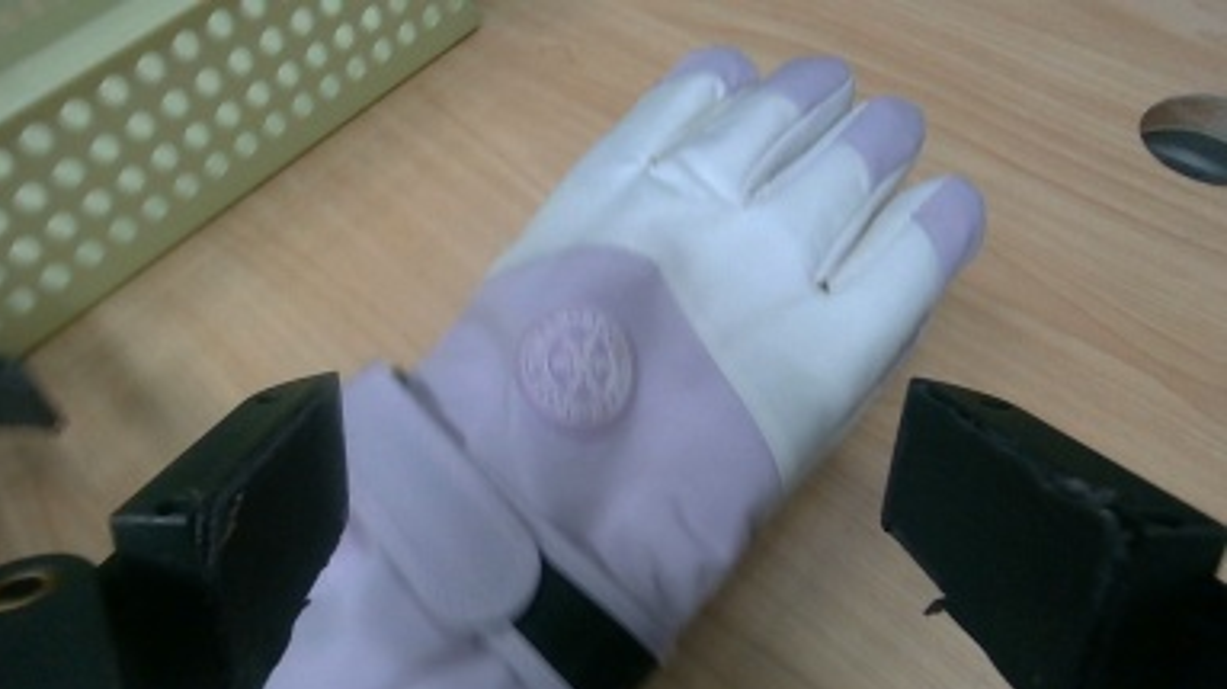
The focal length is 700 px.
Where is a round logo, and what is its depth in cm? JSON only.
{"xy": [575, 347], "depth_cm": 16.1}
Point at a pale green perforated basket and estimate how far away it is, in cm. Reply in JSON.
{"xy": [81, 120], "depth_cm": 23.6}
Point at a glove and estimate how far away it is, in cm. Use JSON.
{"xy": [664, 360], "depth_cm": 16.5}
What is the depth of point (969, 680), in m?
0.183
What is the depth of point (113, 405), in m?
0.260
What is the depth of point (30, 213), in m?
0.243
